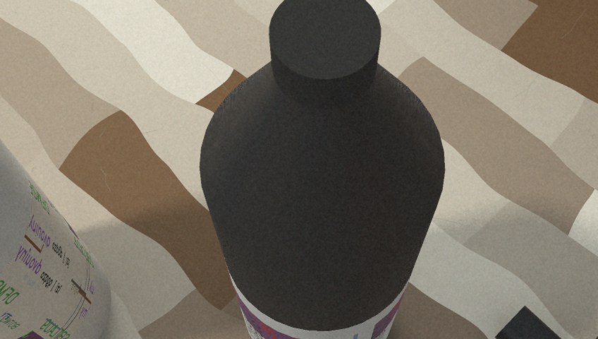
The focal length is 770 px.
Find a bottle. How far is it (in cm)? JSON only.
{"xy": [321, 179], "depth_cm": 23.4}
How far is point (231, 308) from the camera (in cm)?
49.2
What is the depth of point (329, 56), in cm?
20.3
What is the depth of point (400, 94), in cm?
25.0
